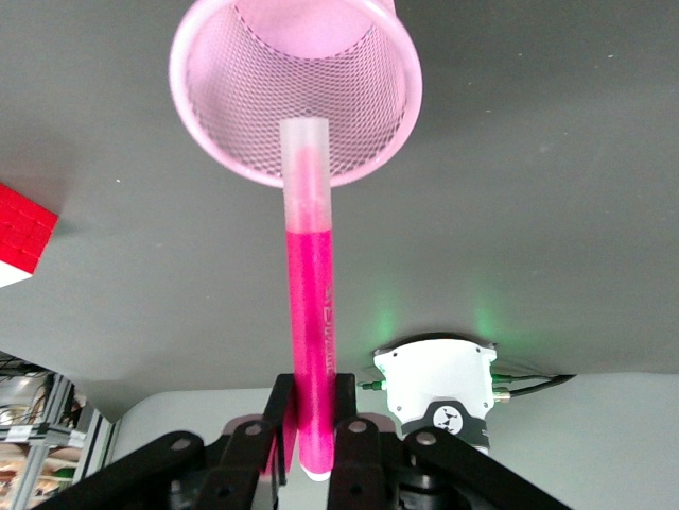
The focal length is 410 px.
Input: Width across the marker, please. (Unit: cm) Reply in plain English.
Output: 1.5 cm wide.
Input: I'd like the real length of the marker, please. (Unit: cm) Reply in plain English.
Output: I'd guess 13.0 cm.
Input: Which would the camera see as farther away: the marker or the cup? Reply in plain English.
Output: the cup
